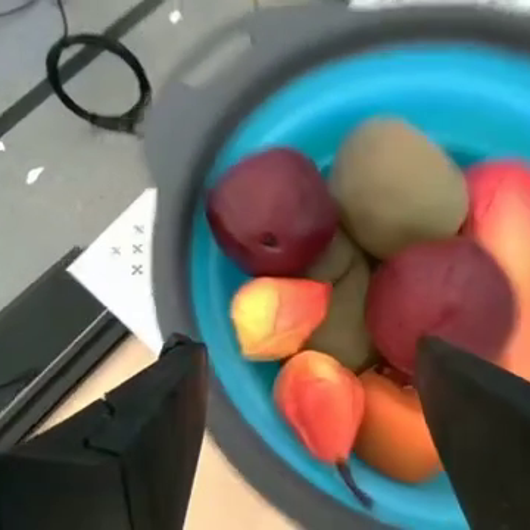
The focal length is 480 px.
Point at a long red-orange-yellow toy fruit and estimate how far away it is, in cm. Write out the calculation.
Position in the image: (280, 304)
Opposite edges: (231, 318), (324, 318)
Span in pixels = 324 - 231 = 93 px
Physical span ≈ 3.2 cm
Depth = focal length × physical span / span in pixels = 480 × 3.2 / 93 = 16.5 cm
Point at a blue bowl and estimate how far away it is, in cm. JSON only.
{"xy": [499, 105], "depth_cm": 20.0}
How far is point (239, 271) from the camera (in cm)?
17.1
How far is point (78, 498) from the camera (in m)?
0.05
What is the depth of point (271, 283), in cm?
15.8
